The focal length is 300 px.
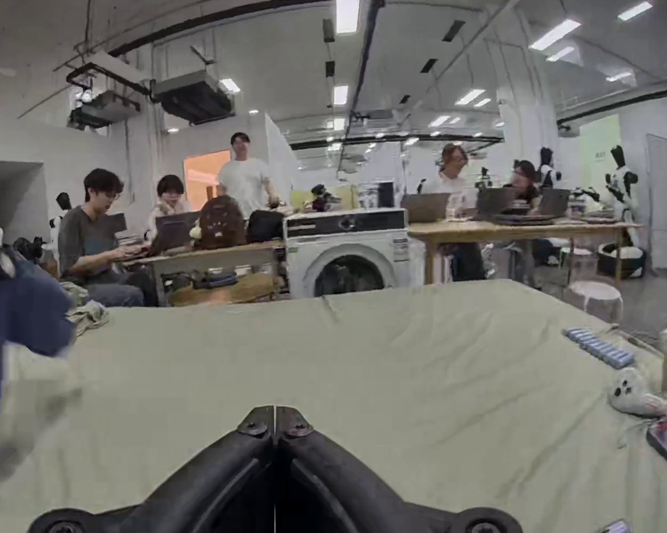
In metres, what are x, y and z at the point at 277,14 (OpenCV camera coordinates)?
(-0.866, -5.314, 4.870)

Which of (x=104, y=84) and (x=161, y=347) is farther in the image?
(x=104, y=84)

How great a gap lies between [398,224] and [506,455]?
3.961ft

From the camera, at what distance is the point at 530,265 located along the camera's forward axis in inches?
83.37

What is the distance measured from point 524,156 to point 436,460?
6.87 metres

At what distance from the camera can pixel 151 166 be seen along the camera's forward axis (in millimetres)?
5222

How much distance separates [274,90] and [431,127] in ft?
14.58

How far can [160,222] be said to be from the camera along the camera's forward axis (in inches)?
62.46

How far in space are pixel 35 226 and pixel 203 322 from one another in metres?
5.04

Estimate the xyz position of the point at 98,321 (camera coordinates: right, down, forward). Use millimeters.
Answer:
(-793, 189, 806)

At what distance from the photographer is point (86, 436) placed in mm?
313

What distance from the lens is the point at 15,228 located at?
313.1 cm

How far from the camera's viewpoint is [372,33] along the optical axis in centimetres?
389.2

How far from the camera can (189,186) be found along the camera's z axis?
5944 mm

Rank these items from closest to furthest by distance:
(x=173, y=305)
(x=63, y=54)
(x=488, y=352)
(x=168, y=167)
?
(x=488, y=352), (x=173, y=305), (x=63, y=54), (x=168, y=167)

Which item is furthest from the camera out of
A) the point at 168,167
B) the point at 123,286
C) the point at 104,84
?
the point at 168,167

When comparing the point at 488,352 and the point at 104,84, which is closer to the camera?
the point at 488,352

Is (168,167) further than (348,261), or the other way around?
(168,167)

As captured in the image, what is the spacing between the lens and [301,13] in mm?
4992

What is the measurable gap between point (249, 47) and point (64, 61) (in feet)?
13.68

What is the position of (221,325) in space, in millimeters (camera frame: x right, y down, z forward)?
(-330, 176, 841)

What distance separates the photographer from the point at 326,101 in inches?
294.53

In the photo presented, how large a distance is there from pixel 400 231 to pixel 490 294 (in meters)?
0.58
